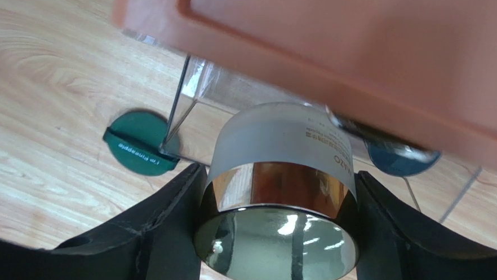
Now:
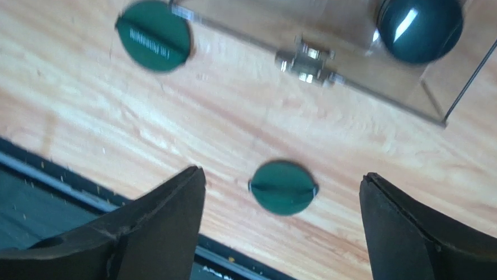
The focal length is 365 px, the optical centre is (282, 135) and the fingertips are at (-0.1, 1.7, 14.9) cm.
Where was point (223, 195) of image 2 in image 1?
[215, 279]
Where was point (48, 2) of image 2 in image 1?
[32, 112]
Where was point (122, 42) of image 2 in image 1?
[110, 149]
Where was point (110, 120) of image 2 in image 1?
[98, 215]
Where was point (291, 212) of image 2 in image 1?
out of view
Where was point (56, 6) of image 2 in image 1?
[40, 116]
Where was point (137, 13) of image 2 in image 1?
[126, 124]
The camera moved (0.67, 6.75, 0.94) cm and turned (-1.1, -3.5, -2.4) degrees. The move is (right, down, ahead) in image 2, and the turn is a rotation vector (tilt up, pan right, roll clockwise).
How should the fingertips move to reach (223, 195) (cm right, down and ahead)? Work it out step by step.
Match in image 1: (215, 279)
Lens distortion: small
Without the rotation = (215, 279) rotated by (1.1, 3.5, 2.4) degrees = (233, 267)
Shift in y = 267 - 195 = 72 px
Pixels from centre = 267 - 135 = 132 px
Depth = (focal length * move down - pixels from centre * move ahead) / shift = (365 * 6.75 - 132 * 0.94) / 72 = (2463.75 - 124.08) / 72 = 2339.67 / 72 = 32.5 cm
Right of the camera = (x - centre x) * depth / focal length = (223 - 282) * 32.5 / 365 = -5.3 cm
Down from the camera = (y - centre y) * depth / focal length = (195 - 135) * 32.5 / 365 = 5.3 cm
Offset = (right, down, depth) - fingertips = (-5.3, 5.3, 32.5) - (-0.1, 1.7, 14.9) = (-5.2, 3.6, 17.6) cm
Between the fingers? no
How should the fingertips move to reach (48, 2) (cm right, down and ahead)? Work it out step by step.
Match in image 1: (32, 112)
Lens distortion: small
Without the rotation = (32, 112) rotated by (1.1, 3.5, 2.4) degrees = (64, 96)
Shift in y = 96 - 2 = 94 px
Pixels from centre = 96 - 135 = -39 px
Depth = (focal length * move down - pixels from centre * move ahead) / shift = (365 * 6.75 - (-39) * 0.94) / 94 = (2463.75 - (-36.66)) / 94 = 2500.41 / 94 = 26.6 cm
Right of the camera ≈ -17.4 cm
Down from the camera ≈ -9.8 cm
Offset = (right, down, depth) - fingertips = (-17.4, -9.8, 26.6) - (-0.1, 1.7, 14.9) = (-17.3, -11.5, 11.7) cm
Between the fingers? no
